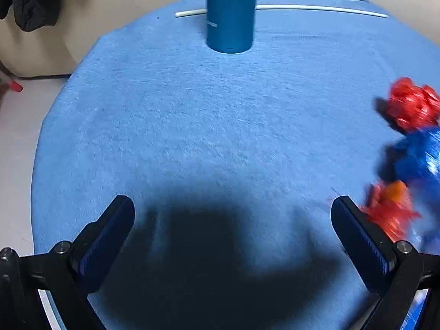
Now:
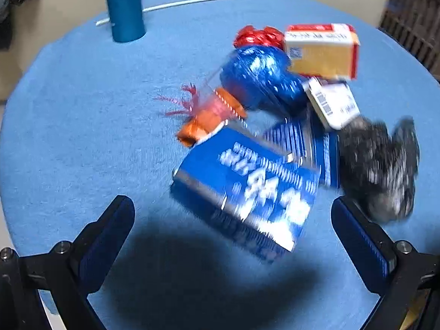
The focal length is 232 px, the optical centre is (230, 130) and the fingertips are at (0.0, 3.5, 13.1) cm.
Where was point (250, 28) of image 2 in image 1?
[409, 82]
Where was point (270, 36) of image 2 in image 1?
[432, 102]
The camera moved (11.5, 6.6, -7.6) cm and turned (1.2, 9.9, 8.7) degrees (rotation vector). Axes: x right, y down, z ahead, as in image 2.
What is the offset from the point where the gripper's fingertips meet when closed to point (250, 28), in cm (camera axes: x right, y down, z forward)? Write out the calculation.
In image 1: (409, 82)
Lens distortion: too large to triangulate
Depth by eye ≈ 29.2 cm
Right of the camera ≈ 2.8 cm
Down from the camera ≈ -13.8 cm
Offset = (right, down, depth) − fingertips = (2.8, -13.8, 29.2) − (0.0, 3.5, 13.1) = (2.8, -17.3, 16.1) cm
If I closed now, would that point be between the fingertips? no
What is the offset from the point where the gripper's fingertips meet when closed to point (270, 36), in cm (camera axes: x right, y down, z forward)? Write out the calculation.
In image 1: (432, 102)
Lens distortion: too large to triangulate
Depth by eye ≈ 27.3 cm
Right of the camera ≈ 5.1 cm
Down from the camera ≈ -11.8 cm
Offset = (right, down, depth) − fingertips = (5.1, -11.8, 27.3) − (0.0, 3.5, 13.1) = (5.1, -15.3, 14.2) cm
If I closed now, would that point be between the fingertips? no
